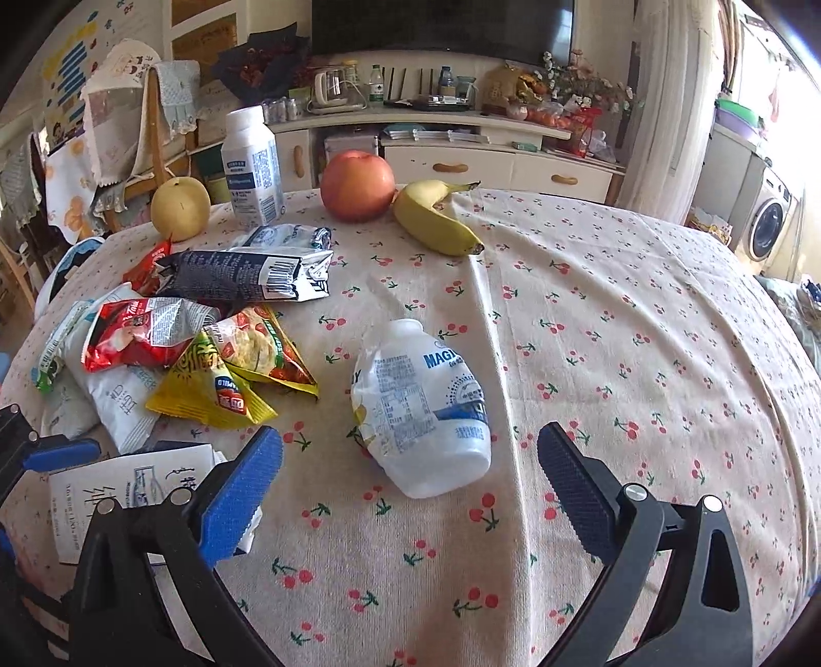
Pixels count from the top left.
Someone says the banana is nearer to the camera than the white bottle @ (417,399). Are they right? no
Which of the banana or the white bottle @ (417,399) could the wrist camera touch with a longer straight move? the banana
